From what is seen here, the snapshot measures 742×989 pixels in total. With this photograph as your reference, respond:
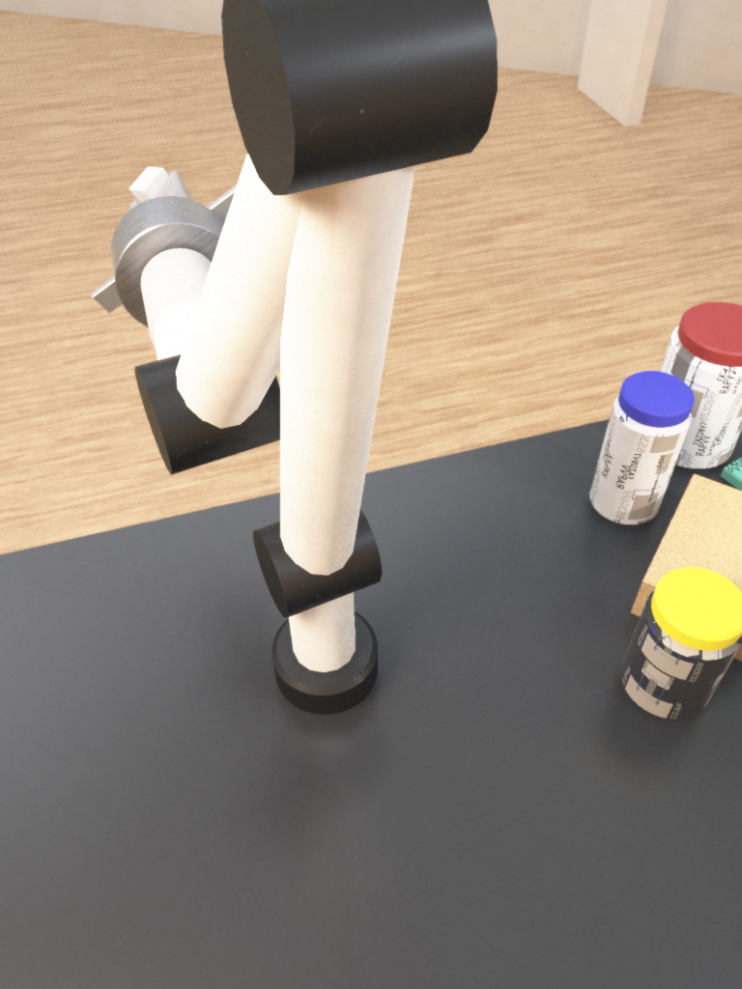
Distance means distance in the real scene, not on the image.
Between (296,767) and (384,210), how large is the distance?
415 mm

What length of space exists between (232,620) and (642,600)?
1.052ft

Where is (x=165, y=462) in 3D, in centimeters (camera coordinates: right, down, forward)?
(-11.0, -1.7, 44.2)

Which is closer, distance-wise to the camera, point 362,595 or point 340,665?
point 340,665

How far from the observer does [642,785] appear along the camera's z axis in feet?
1.836

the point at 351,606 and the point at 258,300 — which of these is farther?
the point at 351,606

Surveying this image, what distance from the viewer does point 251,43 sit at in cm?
23.1

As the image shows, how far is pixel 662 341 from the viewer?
81.68 inches

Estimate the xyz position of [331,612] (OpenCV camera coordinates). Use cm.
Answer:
(-2.5, 7.6, 53.3)

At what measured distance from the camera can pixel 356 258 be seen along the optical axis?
283 mm

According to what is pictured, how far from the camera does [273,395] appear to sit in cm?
42.3

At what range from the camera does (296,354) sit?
0.335m

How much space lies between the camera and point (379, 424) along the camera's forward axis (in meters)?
1.870

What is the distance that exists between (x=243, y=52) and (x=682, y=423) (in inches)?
19.50

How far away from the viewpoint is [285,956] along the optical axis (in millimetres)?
490

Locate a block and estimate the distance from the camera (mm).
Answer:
(152, 184), 611 mm

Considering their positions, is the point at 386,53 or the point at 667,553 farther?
the point at 667,553

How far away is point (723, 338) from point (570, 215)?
1991 mm
